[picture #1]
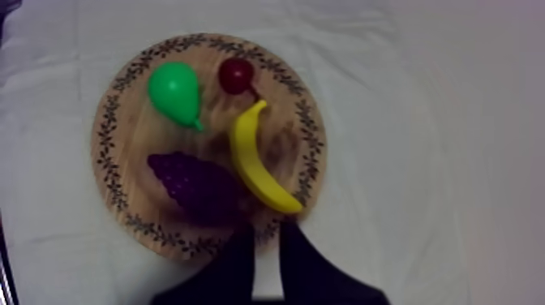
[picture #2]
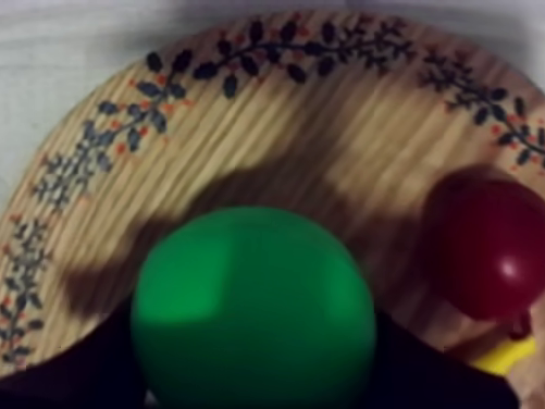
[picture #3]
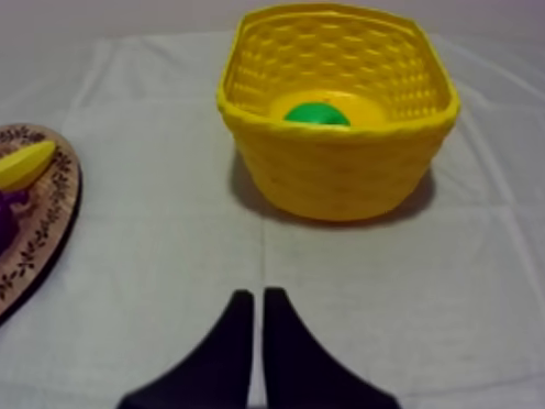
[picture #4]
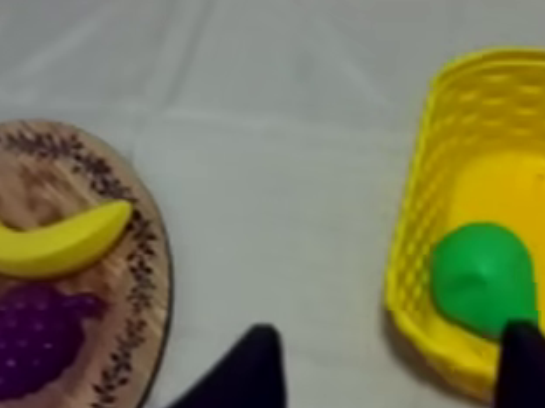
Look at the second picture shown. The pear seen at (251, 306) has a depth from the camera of 3.3 inches.
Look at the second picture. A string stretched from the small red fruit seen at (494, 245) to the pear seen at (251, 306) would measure 2.8 inches.
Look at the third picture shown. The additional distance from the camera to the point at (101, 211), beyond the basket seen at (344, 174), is 2.7 inches.
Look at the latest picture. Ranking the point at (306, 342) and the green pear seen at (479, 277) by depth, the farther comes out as the point at (306, 342).
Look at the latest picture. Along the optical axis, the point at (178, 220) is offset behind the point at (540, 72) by 3.3 inches.
